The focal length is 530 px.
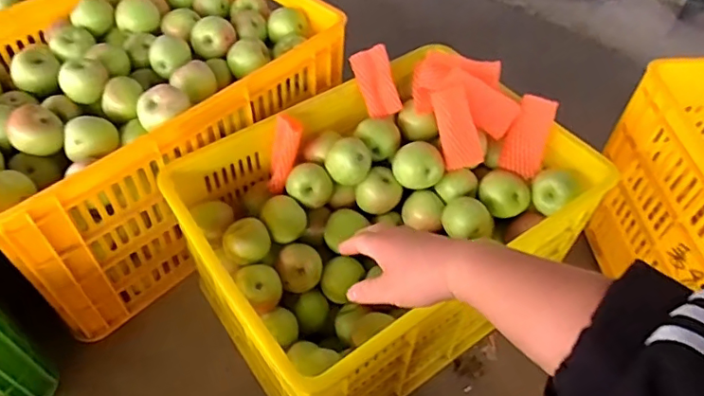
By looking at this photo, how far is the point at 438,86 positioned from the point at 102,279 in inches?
21.97

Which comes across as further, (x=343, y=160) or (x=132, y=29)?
(x=132, y=29)

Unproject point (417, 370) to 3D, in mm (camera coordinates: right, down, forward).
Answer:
(99, 264, 812)

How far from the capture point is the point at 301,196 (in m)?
0.763

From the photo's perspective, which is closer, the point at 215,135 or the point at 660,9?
the point at 215,135

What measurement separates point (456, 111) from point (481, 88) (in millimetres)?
64

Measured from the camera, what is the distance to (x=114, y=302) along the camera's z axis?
31.75 inches

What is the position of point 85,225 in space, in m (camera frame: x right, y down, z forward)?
(-0.351, 0.036, 0.686)

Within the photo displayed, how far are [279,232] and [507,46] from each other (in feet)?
3.030

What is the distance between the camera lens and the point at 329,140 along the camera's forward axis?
79.6cm

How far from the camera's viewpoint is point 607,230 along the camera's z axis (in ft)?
3.074

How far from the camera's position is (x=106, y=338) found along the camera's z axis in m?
0.838

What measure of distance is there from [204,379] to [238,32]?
54.8 cm

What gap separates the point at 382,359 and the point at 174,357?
361mm

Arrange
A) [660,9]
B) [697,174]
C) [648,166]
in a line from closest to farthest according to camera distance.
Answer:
[697,174], [648,166], [660,9]

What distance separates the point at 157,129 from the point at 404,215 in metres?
0.369

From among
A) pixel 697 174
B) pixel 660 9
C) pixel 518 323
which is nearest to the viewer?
pixel 518 323

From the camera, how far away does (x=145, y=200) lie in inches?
29.01

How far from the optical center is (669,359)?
0.301 m

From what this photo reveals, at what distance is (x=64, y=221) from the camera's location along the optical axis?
0.654 m

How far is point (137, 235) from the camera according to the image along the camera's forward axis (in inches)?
30.34

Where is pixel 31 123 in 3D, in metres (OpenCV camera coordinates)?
(-0.421, -0.098, 0.682)

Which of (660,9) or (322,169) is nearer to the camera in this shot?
(322,169)
